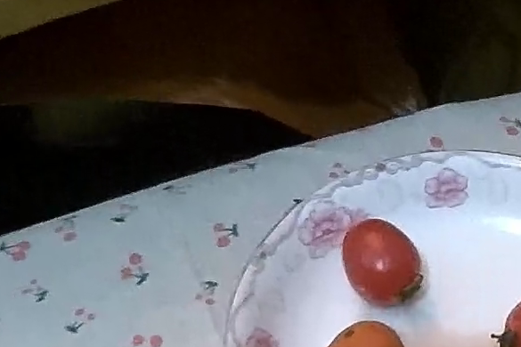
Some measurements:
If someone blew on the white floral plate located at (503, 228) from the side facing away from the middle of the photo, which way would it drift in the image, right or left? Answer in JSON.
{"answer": "left"}
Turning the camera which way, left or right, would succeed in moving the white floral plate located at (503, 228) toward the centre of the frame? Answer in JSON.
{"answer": "right"}
